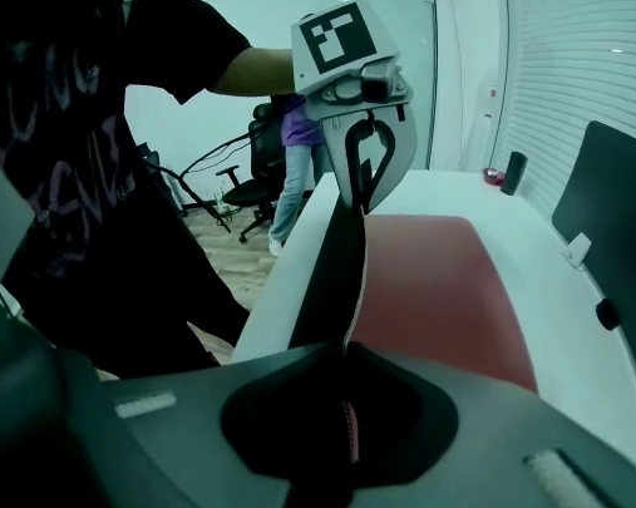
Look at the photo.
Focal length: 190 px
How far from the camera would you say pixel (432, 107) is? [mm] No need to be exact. 1058 mm.
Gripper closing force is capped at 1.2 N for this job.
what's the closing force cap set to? 1.2 N
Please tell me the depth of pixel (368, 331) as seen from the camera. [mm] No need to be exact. 205 mm.
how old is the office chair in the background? I can't tell the chair's age from a photo.
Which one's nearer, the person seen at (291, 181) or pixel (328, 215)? Pixel (328, 215).
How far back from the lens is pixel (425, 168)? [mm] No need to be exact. 1413 mm.
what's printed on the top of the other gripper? It has a black and white square fiducial-style marker on it.
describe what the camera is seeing A person in a dark printed T-shirt is using a hand-held gripper with a marker on it over a white table with a red mat, while someone else stands by an office chair in the background.
